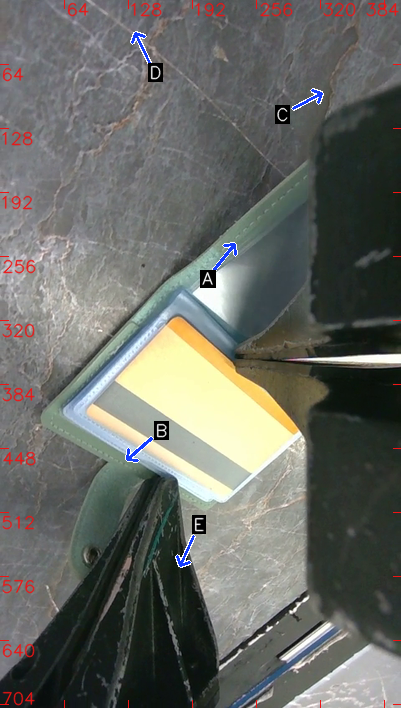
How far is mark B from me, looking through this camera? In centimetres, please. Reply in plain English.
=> Mark B has a depth from the camera of 16.8 cm.
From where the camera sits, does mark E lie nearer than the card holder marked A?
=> no
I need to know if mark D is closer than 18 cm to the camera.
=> yes
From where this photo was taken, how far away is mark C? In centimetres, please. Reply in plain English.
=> From where the picture was taken, mark C is about 11.9 cm away.
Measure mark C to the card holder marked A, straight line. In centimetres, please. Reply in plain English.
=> The distance separating mark C and the card holder marked A is roughly 5.6 cm.
